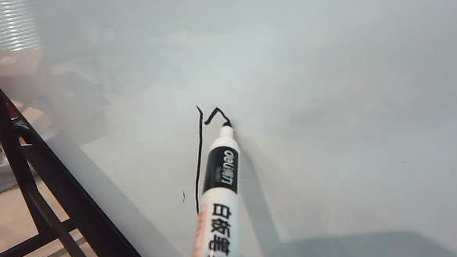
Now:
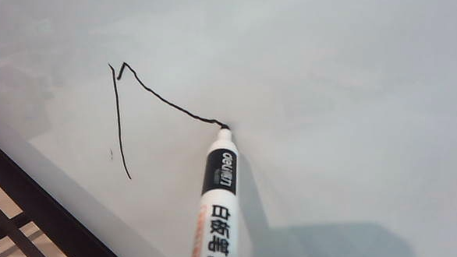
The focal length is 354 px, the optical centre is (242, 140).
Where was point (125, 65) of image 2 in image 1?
[217, 110]
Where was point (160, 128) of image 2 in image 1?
[250, 185]
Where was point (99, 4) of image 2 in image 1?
[196, 42]
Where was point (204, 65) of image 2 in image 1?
[330, 130]
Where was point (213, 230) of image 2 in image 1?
on the gripper
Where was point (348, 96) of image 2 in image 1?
out of view
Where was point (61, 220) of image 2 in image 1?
[119, 246]
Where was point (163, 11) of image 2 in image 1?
[281, 59]
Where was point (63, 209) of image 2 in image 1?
[121, 234]
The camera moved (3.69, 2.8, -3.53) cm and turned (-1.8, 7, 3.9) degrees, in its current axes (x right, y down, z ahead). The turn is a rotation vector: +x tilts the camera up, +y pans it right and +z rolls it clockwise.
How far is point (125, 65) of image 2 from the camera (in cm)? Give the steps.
In image 1: (217, 110)
Lens distortion: small
Corrected for the turn = (217, 110) rotated by (1.8, -7, -3.9) degrees = (170, 101)
Disparity in x = 170 - 125 = 45 px
Pixels from centre = 170 - 242 = -72 px
Depth = (focal length * move right - pixels from centre * move ahead) / disparity = (354 * 3.69 - (-72) * (-3.53)) / 45 = (1306.26 - 254.16) / 45 = 1052.1 / 45 = 23.4 cm
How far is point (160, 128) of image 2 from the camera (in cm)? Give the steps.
In image 1: (250, 185)
Lens distortion: small
Corrected for the turn = (250, 185) rotated by (1.8, -7, -3.9) degrees = (209, 175)
Disparity in x = 209 - 160 = 49 px
Pixels from centre = 209 - 242 = -33 px
Depth = (focal length * move right - pixels from centre * move ahead) / disparity = (354 * 3.69 - (-33) * (-3.53)) / 49 = (1306.26 - 116.49) / 49 = 1189.77 / 49 = 24.3 cm
